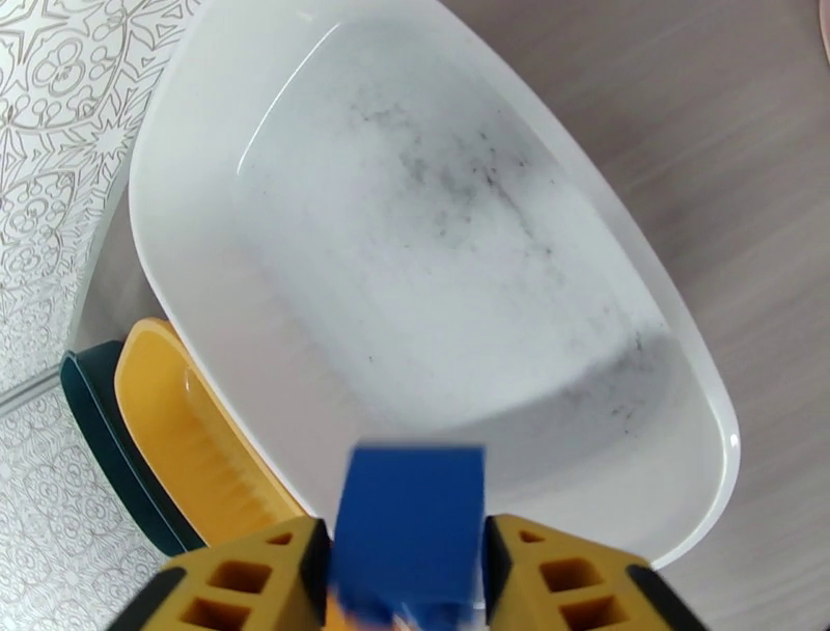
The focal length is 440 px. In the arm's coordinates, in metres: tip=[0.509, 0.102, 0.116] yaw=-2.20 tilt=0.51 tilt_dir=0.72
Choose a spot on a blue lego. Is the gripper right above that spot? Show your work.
Blue lego: at (410, 518)
Spot straight below the gripper: (421, 537)
Gap right in the picture: about -0.001 m
Gap up in the picture: about 0.008 m
Picture right, in the arm's axes = (cos(yaw), sin(yaw)) = (cos(-2.20), sin(-2.20)) = (-0.589, -0.808)
Picture up, in the arm's axes = (-sin(yaw), cos(yaw)) = (0.808, -0.589)
Move = gap right * picture right + gap up * picture up = -0.001 * (-0.589, -0.808) + 0.008 * (0.808, -0.589) = (0.007, -0.004) m
Goal = tip + move = (0.509, 0.102) + (0.007, -0.004) = (0.516, 0.098) m
Distance to move = sqrt(0.007^2 + (-0.004)^2) = 0.008 m
Lined up (within 0.02 m)? 0.008 < 0.02, so yes
